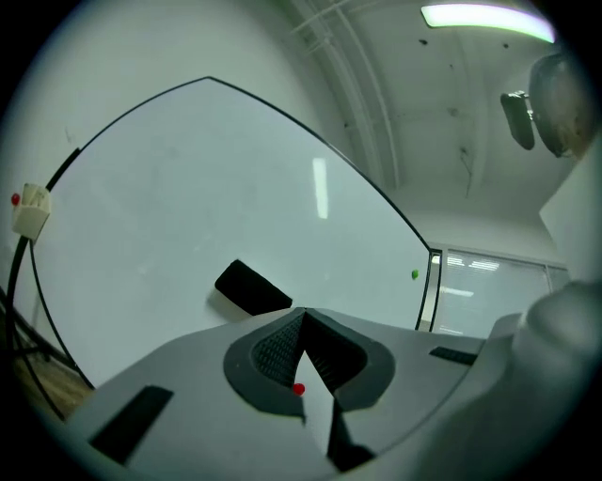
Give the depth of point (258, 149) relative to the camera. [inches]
11.7 in
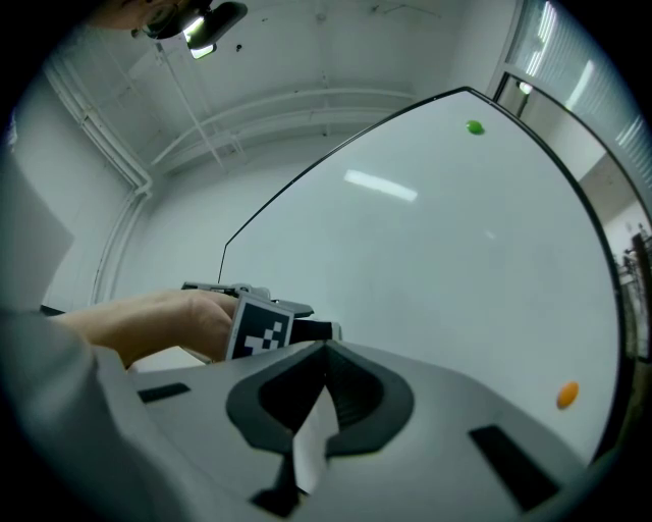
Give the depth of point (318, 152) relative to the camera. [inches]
63.5 in
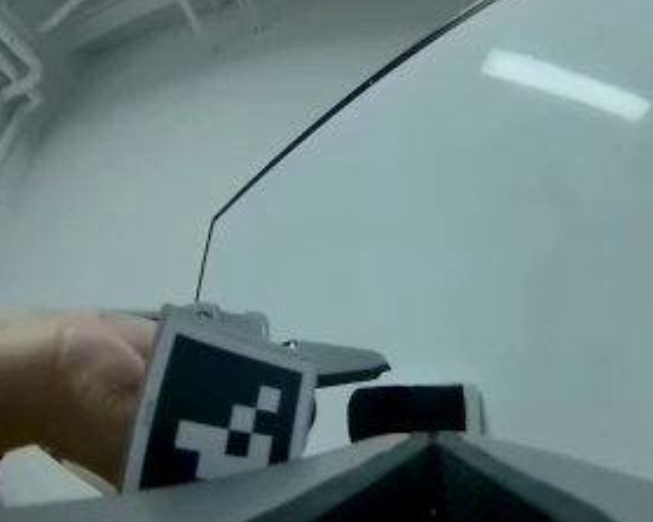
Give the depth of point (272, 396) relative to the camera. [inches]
4.3 in
